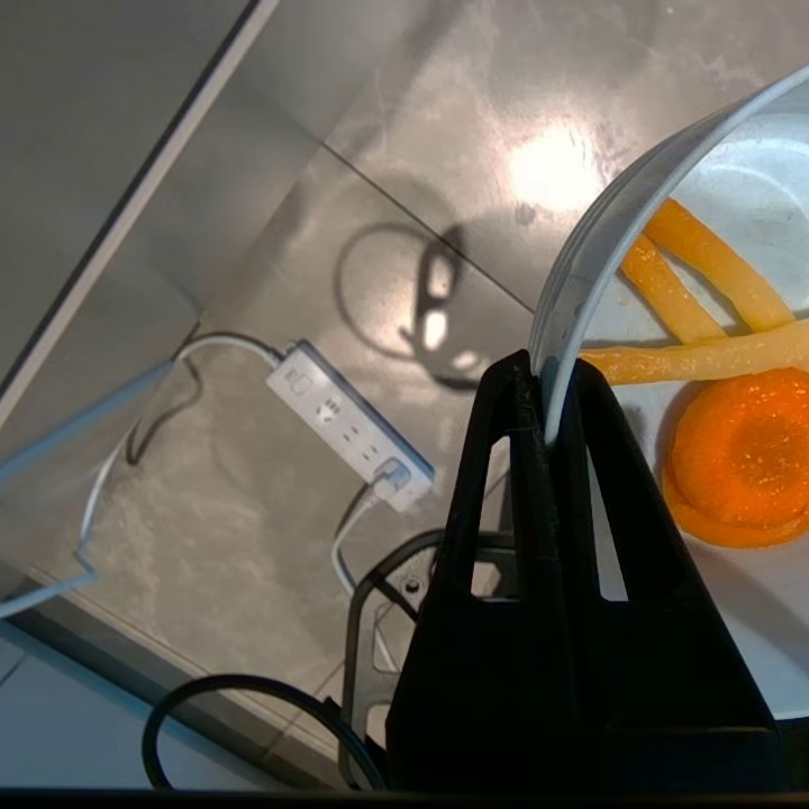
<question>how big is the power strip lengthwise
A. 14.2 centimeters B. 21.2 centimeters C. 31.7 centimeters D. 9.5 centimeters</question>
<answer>B</answer>
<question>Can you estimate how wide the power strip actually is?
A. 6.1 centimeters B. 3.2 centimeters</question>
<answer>A</answer>
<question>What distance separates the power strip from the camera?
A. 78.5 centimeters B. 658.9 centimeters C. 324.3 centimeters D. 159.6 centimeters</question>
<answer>A</answer>
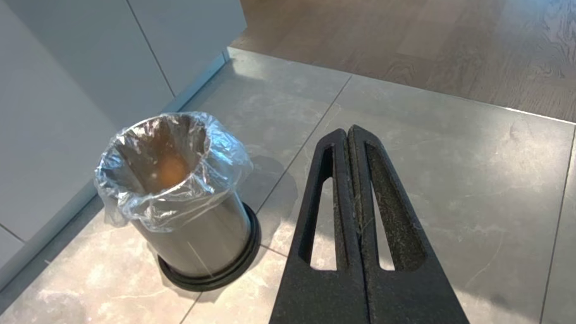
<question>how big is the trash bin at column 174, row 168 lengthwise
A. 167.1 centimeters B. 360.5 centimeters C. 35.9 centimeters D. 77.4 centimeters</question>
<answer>C</answer>
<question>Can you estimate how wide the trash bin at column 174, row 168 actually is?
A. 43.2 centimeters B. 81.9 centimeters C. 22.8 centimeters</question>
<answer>C</answer>
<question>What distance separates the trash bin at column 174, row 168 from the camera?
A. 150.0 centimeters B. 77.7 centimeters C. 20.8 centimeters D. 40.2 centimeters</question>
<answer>B</answer>
